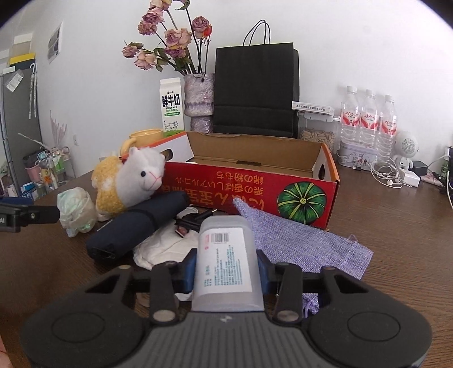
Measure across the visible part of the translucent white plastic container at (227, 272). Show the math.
True span ≈ 3.2 cm
Opposite edges: (196, 263), (257, 263)
Span in pixels = 257 - 196 = 61 px
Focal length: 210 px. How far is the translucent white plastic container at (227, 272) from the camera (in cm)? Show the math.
Depth = focal length × true span / span in pixels = 210 × 3.2 / 61 = 11.0 cm
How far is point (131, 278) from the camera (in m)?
0.080
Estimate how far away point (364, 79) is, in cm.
45.7
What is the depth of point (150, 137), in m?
0.488
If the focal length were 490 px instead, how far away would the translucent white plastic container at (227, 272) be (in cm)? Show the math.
Depth = focal length × true span / span in pixels = 490 × 3.2 / 61 = 25.7 cm
